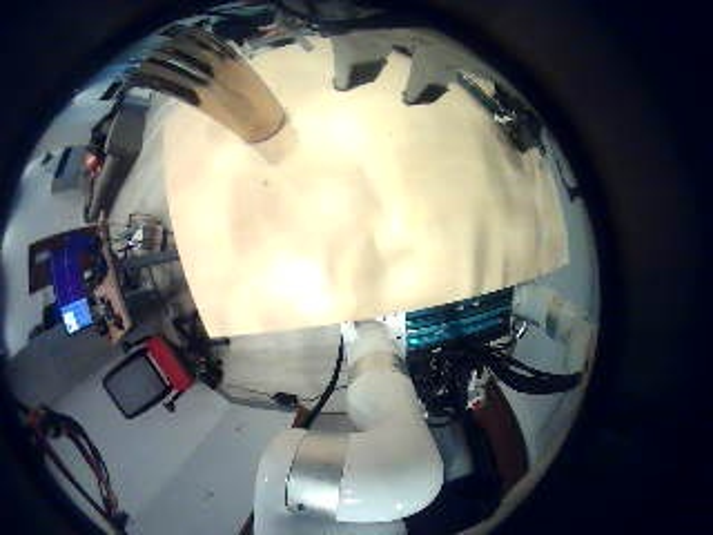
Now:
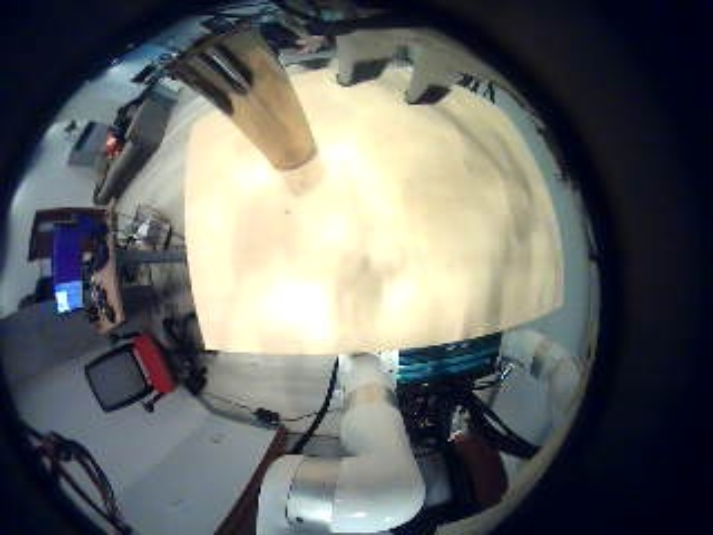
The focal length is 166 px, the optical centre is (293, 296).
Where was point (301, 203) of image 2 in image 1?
[278, 172]
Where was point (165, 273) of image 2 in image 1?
[167, 273]
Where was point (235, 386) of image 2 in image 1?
[251, 374]
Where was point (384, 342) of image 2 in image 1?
[385, 305]
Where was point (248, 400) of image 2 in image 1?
[266, 386]
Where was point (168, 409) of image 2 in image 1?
[188, 406]
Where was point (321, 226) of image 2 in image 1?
[303, 191]
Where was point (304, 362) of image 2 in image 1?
[316, 340]
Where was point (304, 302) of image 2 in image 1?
[296, 272]
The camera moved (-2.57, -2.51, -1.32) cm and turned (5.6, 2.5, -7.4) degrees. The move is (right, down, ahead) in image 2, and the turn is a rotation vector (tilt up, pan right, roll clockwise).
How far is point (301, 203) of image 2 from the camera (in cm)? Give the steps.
Match in image 1: (278, 172)
Lens distortion: too large to triangulate
Depth: about 29.9 cm
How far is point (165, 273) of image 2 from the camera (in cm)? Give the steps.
Match in image 1: (167, 273)
Lens distortion: too large to triangulate
Depth: about 161.1 cm
